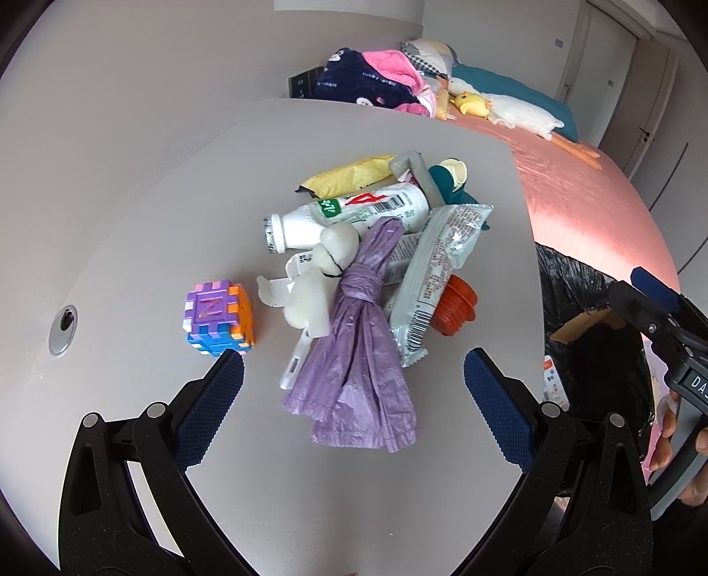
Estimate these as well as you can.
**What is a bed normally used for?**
Sleeping or resting

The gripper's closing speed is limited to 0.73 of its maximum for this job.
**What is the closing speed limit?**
The closing speed is limited to 0.73 of its maximum.

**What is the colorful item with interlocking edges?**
It is a small cube made of interlocking foam-like puzzle pieces.

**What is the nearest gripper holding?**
Nothing

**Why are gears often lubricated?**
Lubrication reduces friction and wear between the gear teeth.

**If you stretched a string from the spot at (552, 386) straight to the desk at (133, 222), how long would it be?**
75.4 cm

